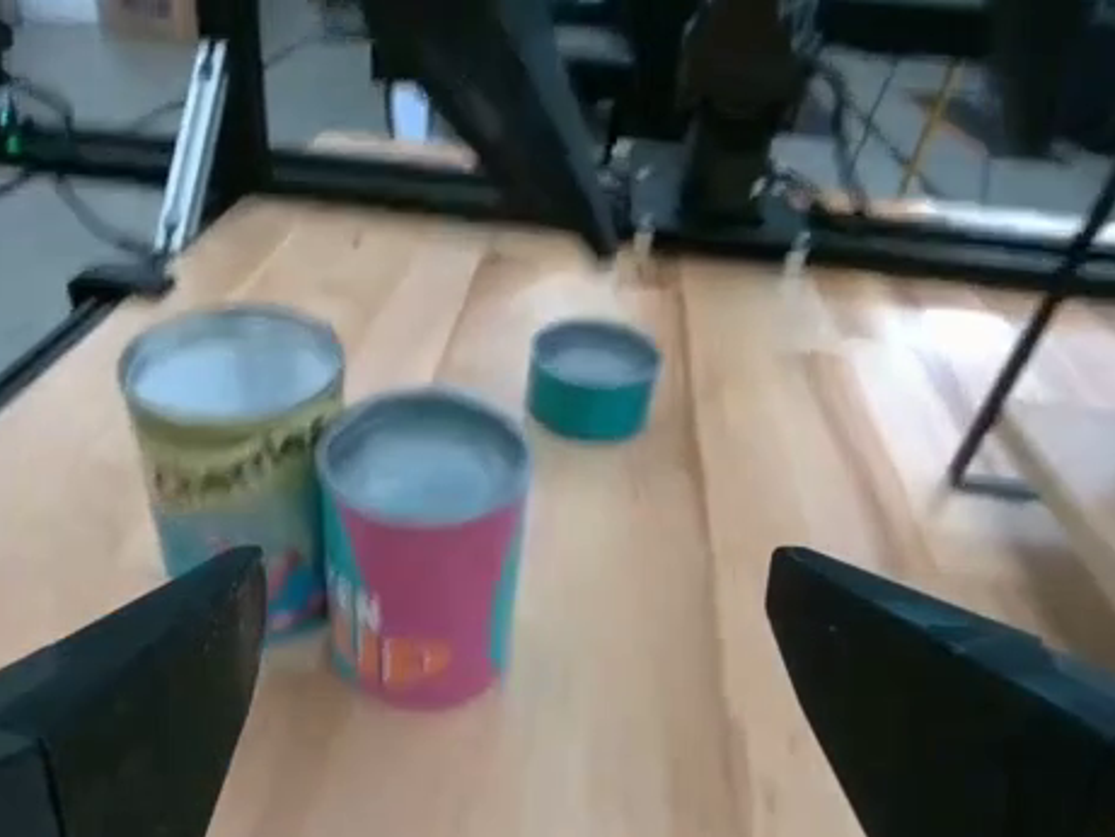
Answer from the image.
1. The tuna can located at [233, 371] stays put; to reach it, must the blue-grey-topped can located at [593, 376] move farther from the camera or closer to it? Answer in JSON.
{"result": "closer"}
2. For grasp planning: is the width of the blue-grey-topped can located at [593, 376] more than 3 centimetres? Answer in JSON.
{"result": true}
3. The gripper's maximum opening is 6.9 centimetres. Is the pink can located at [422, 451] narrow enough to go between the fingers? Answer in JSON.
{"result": true}
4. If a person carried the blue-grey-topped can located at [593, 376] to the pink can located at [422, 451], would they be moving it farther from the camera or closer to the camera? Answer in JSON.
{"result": "closer"}
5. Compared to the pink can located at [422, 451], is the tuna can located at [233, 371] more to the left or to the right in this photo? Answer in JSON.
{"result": "left"}
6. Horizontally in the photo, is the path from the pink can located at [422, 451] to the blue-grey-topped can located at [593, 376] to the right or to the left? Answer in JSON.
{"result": "right"}
